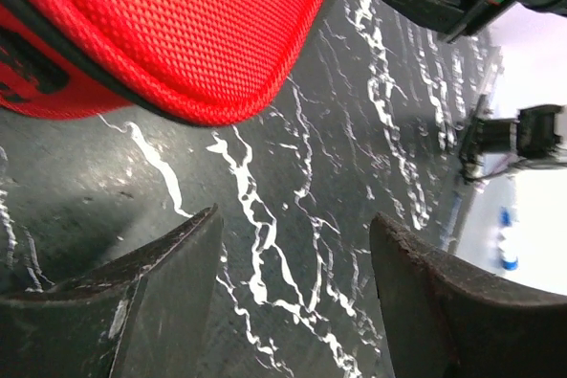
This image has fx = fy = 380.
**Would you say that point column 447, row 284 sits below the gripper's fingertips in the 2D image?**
Yes.

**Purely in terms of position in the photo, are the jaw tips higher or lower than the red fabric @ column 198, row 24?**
In the photo, the jaw tips appear lower than the red fabric @ column 198, row 24.

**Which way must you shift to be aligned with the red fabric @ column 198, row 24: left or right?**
Left, I think.

